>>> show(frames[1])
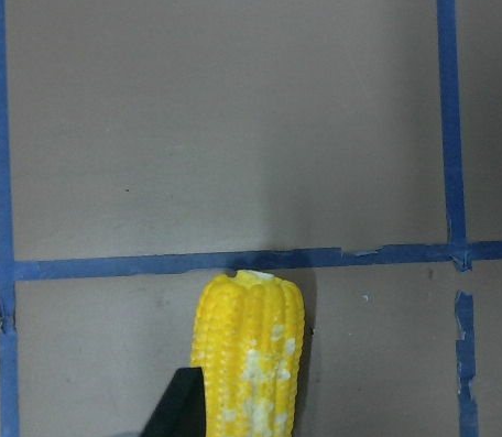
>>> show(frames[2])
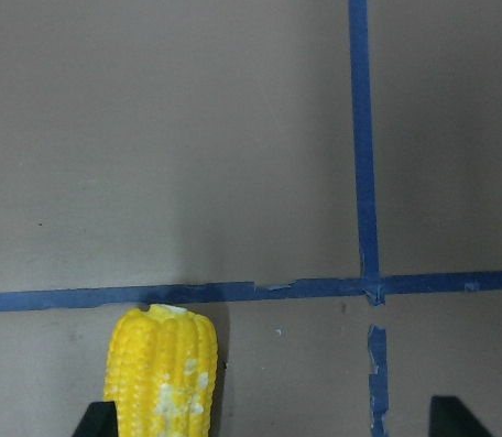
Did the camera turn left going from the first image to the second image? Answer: No.
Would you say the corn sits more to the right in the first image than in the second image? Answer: Yes.
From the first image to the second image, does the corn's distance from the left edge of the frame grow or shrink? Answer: Shrink.
